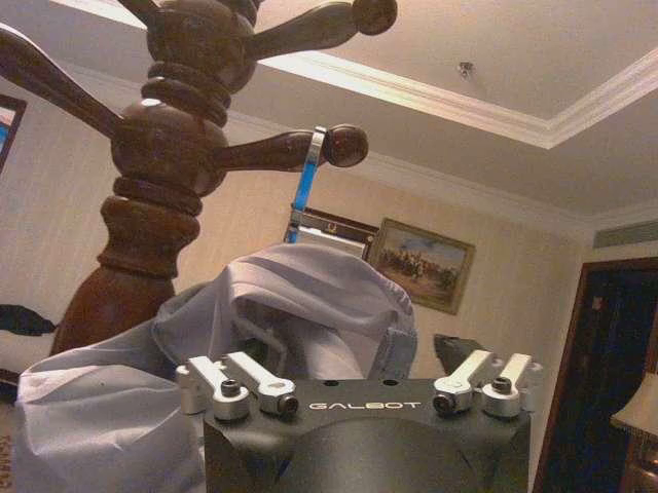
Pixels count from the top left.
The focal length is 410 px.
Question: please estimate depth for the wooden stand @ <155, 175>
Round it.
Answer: About 0.3 metres

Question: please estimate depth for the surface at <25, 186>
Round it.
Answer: About 3.3 metres

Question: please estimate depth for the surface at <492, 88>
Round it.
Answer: About 2.3 metres

